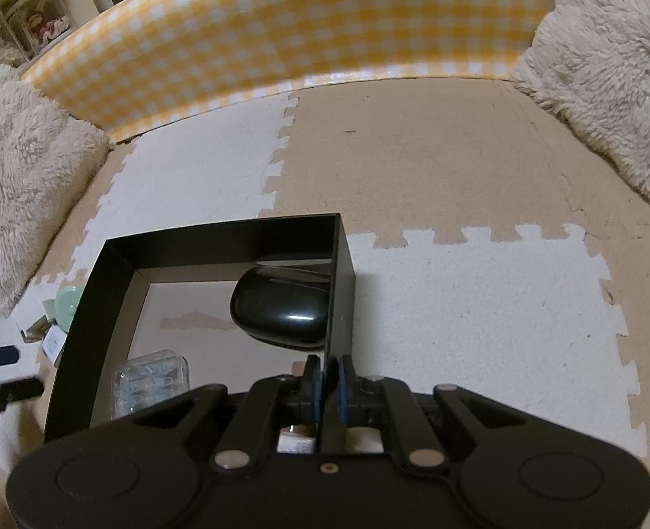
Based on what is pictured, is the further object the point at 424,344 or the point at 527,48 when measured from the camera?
the point at 527,48

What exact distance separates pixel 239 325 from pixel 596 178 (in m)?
0.359

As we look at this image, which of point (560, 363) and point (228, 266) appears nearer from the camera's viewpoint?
point (560, 363)

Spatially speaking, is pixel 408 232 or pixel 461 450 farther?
pixel 408 232

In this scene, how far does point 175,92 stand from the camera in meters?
0.434

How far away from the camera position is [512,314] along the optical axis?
19.8 cm

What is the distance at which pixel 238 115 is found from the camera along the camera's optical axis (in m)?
0.424

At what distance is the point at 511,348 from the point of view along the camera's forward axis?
0.186 metres

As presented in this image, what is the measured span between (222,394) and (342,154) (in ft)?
0.942

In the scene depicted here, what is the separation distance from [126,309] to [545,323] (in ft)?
1.077

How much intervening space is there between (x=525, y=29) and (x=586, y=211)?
0.899ft

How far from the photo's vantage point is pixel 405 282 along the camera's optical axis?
9.05 inches

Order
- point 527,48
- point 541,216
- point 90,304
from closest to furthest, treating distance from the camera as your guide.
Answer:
1. point 90,304
2. point 541,216
3. point 527,48

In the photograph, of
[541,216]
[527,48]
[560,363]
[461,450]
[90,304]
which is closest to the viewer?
[461,450]

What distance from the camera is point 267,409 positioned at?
0.071 m

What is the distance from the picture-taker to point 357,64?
0.398m

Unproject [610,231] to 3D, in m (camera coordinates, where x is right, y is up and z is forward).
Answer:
(0.252, 0.033, 0.211)

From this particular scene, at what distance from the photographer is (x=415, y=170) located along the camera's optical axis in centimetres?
29.0

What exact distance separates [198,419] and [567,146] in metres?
0.398

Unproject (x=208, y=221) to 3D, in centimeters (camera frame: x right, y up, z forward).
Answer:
(-11.5, 4.4, 31.2)

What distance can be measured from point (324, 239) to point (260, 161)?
0.605 feet

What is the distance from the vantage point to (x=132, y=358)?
9.39 inches

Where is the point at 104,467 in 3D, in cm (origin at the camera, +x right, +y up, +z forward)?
(-4.0, -3.5, 4.1)
